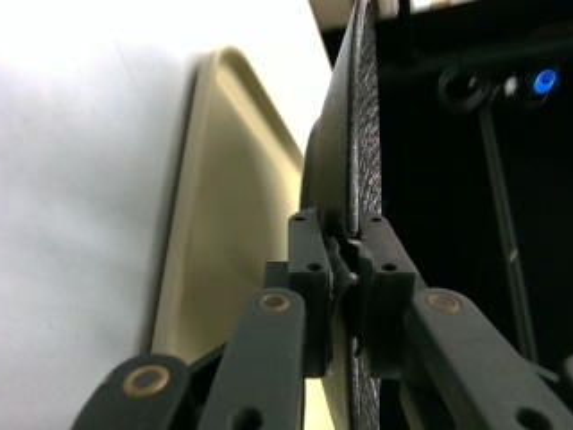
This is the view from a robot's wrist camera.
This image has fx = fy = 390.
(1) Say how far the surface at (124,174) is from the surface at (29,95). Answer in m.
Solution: I'd say 0.038 m.
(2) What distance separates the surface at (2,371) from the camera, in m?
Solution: The surface at (2,371) sits about 0.091 m away.
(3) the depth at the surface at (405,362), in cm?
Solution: Depth: 7.3 cm.
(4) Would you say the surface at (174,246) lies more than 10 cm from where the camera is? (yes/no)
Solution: Yes
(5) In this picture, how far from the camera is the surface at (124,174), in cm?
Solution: I'd say 13.5 cm.
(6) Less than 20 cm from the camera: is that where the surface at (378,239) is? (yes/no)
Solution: Yes
